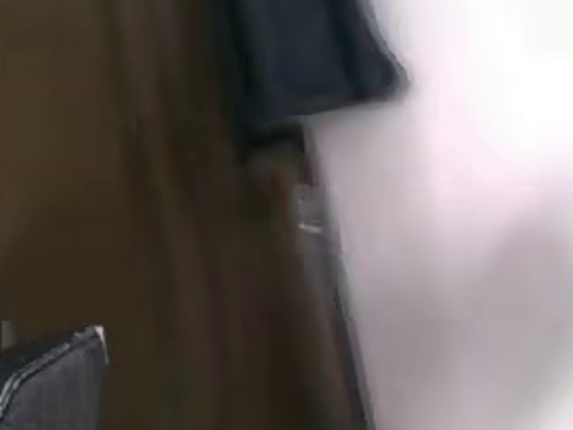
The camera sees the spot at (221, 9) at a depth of 13.9 centimeters.
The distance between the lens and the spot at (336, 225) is 13.2 centimeters.
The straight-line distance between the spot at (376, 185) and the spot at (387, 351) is 2.7 centimeters.
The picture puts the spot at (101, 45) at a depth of 13.4 centimeters.
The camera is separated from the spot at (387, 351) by 12.8 centimeters.
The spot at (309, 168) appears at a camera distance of 13.4 centimeters.
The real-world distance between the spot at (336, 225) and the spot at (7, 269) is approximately 5.1 centimeters.
